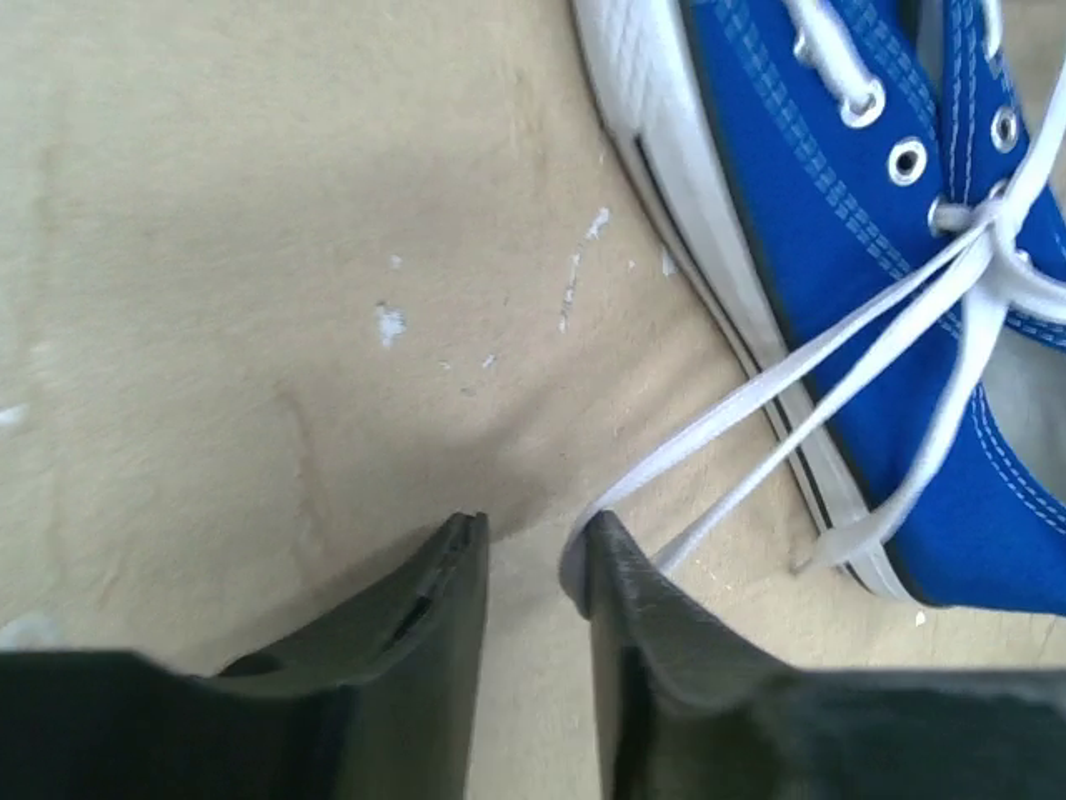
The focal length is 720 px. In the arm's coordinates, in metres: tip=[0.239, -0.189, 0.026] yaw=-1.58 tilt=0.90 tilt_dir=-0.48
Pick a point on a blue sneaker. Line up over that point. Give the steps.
Blue sneaker: at (835, 162)
Where the gripper would land: (506, 514)
Offset right in the picture ~ 0.057 m
Offset up in the picture ~ 0.077 m
Picture right, in the arm's axes = (cos(yaw), sin(yaw)) = (cos(-1.58), sin(-1.58)) = (-0.009, -1.000)
Picture up, in the arm's axes = (-sin(yaw), cos(yaw)) = (1.000, -0.009)
Move = offset right * picture right + offset up * picture up = 0.057 * (-0.009, -1.000) + 0.077 * (1.000, -0.009) = (0.076, -0.058) m
Target = tip + move = (0.239, -0.189) + (0.076, -0.058) = (0.315, -0.247) m
Distance to move = sqrt(0.076**2 + (-0.058)**2) = 0.096 m
Lined up to begin with (within 0.02 m)? 0.096 >= 0.02, so no
